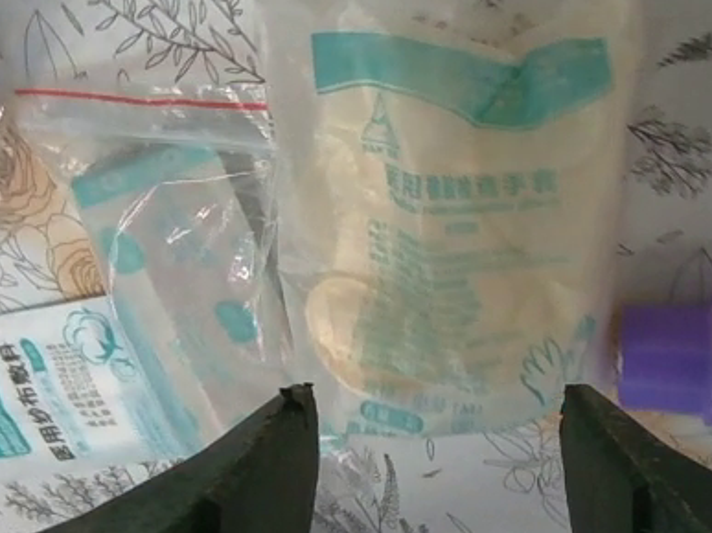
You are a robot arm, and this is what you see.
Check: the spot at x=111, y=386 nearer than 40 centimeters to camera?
yes
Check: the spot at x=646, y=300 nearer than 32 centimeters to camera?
yes
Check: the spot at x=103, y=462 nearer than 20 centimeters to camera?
no
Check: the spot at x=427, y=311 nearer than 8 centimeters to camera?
no
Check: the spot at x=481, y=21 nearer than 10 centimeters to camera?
no
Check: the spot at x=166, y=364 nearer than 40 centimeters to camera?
yes
